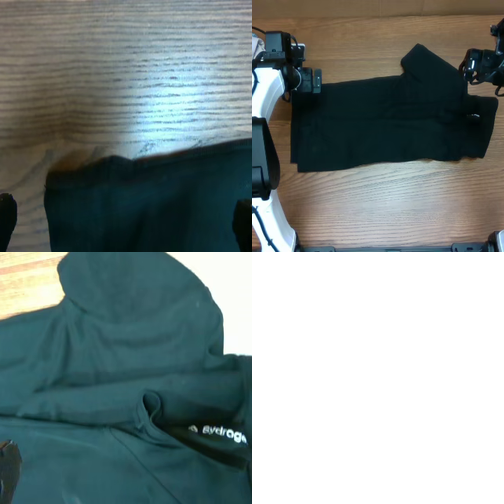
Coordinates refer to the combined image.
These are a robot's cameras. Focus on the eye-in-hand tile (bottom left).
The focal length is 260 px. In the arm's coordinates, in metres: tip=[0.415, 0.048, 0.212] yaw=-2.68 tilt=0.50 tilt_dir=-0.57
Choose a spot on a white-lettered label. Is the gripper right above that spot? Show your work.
White-lettered label: pixel (220, 433)
Going straight down, the gripper lands at: (184, 390)
Error right in the image: about 0.039 m
Error up in the image: about -0.038 m
Image right, in the arm's axes = (cos(yaw), sin(yaw)) = (cos(-2.68), sin(-2.68)) = (-0.895, -0.445)
Image up, in the arm's axes = (-sin(yaw), cos(yaw)) = (0.445, -0.895)
Move = error right * image right + error up * image up = 0.039 * (-0.895, -0.445) + (-0.038) * (0.445, -0.895) = (-0.052, 0.017) m
Goal = tip + move = (0.415, 0.048) + (-0.052, 0.017) = (0.363, 0.065) m
Distance to move = sqrt((-0.052)^2 + 0.017^2) = 0.055 m
Lined up (within 0.02 m)? 0.055 >= 0.02, so no
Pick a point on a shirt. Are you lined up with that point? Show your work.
Shirt: pixel (106, 378)
Going straight down, the gripper lands at: (184, 390)
Error right in the image: about -0.103 m
Error up in the image: about 0.011 m
Image right, in the arm's axes = (cos(yaw), sin(yaw)) = (cos(-2.68), sin(-2.68)) = (-0.895, -0.445)
Image up, in the arm's axes = (-sin(yaw), cos(yaw)) = (0.445, -0.895)
Move = error right * image right + error up * image up = -0.103 * (-0.895, -0.445) + 0.011 * (0.445, -0.895) = (0.097, 0.036) m
Goal = tip + move = (0.415, 0.048) + (0.097, 0.036) = (0.512, 0.084) m
Distance to move = sqrt(0.097^2 + 0.036^2) = 0.103 m
Lined up (within 0.02 m)? 0.103 >= 0.02, so no
